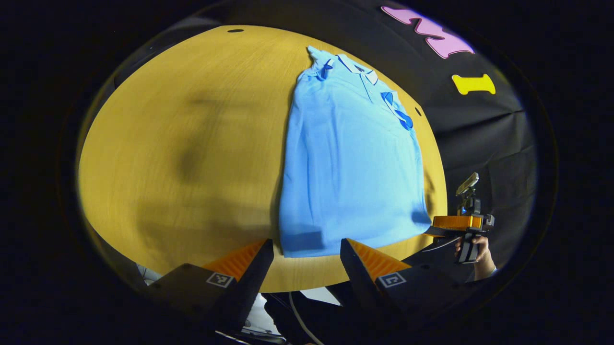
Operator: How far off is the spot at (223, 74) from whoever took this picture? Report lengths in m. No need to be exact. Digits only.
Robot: 0.16
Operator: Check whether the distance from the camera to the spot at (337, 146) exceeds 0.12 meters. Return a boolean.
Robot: True
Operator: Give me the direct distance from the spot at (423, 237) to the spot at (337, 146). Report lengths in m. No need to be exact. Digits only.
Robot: 0.37
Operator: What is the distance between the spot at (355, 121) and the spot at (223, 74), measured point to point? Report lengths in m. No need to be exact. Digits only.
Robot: 0.24
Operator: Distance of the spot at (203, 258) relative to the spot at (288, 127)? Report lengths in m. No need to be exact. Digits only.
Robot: 0.20
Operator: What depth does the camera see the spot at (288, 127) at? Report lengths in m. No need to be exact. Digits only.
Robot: 0.18
